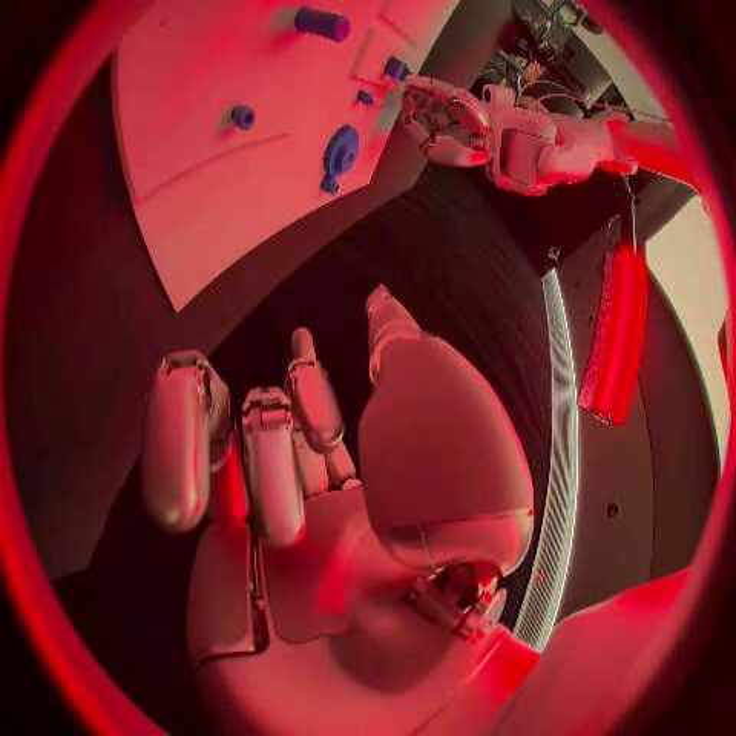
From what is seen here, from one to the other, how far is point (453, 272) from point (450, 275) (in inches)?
2.02

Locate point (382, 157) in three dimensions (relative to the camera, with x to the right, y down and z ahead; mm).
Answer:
(39, -345, 337)

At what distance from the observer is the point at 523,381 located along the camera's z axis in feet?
4.031

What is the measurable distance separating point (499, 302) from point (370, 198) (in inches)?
53.86

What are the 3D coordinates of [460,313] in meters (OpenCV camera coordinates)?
(0.587, -0.264, 1.151)

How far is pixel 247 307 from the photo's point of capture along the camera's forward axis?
0.301 m

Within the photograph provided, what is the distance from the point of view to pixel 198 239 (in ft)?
0.455

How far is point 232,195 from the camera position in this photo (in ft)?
0.465

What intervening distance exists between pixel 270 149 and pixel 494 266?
1.908 meters

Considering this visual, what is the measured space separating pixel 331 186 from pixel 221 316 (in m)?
0.215

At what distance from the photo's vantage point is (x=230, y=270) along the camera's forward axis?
0.210m

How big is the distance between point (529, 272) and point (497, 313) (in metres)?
1.227

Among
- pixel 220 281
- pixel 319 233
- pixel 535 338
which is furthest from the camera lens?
pixel 535 338

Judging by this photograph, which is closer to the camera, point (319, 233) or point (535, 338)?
point (319, 233)

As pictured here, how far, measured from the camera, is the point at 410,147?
404mm

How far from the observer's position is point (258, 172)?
14.9 centimetres

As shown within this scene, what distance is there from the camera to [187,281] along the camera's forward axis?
0.155 meters

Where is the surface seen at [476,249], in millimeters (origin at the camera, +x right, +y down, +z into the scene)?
(933, -790, 1456)

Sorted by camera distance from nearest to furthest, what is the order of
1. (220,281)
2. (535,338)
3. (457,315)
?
(220,281) < (457,315) < (535,338)

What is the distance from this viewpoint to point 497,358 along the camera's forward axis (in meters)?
1.174

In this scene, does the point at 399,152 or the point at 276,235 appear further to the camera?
the point at 399,152

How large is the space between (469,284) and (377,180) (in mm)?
1121

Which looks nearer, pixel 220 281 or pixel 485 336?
pixel 220 281
